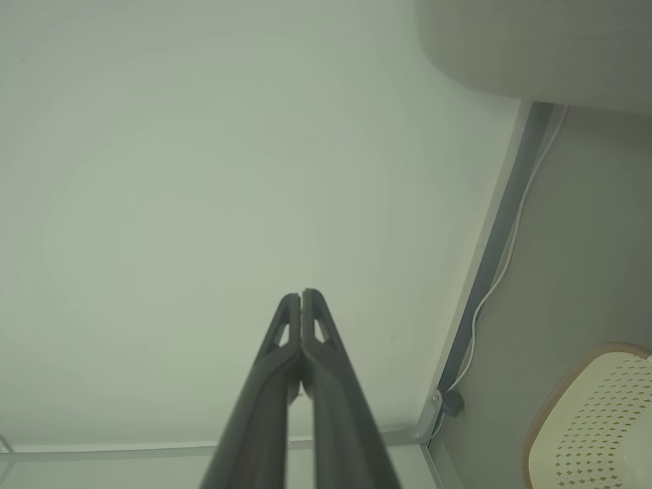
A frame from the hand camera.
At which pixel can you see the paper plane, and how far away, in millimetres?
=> Not in the image
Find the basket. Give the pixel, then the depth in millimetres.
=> (625, 422), 454 mm
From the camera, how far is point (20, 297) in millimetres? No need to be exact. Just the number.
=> 658
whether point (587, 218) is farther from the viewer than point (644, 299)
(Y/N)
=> Y
